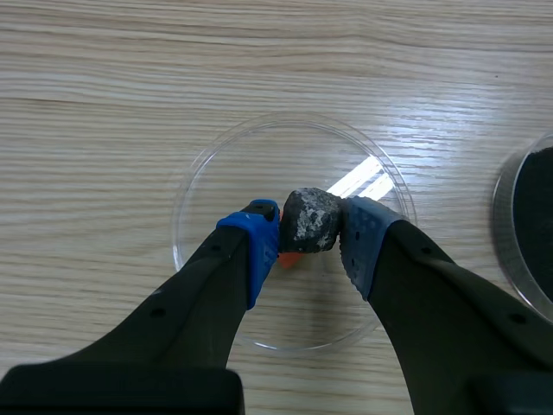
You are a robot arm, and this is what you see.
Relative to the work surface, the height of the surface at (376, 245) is 23 mm.
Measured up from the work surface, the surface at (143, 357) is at 69 mm.
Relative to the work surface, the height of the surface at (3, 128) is 0 mm.
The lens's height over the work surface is 136 mm.
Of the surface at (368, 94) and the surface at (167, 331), the surface at (368, 94) is lower.
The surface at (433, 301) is 45 mm above the work surface.
